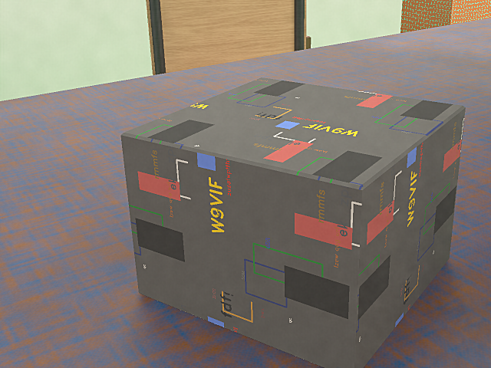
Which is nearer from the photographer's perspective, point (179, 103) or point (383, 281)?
point (383, 281)

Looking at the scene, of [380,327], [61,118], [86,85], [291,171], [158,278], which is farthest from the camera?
[86,85]

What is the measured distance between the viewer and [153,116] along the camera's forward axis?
1.411 feet

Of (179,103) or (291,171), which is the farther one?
(179,103)

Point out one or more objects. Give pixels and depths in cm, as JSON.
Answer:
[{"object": "box", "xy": [295, 212], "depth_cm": 17.8}]

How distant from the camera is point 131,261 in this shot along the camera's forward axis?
0.838 feet

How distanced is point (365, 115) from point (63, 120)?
26.5 centimetres

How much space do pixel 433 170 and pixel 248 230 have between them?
0.214 ft

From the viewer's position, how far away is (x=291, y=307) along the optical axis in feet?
0.63

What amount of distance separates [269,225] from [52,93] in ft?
1.15

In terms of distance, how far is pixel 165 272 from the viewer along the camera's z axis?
22.0 centimetres

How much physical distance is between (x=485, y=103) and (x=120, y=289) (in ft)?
0.98

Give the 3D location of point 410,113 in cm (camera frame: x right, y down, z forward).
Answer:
(5.5, -2.3, 21.7)

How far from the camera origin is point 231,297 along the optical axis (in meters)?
0.20

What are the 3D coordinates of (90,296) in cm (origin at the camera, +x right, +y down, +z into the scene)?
(-5.6, 4.0, 23.3)

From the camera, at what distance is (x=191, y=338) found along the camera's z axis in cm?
20.9

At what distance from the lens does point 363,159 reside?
0.18 metres

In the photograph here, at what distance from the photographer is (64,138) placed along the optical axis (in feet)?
1.29
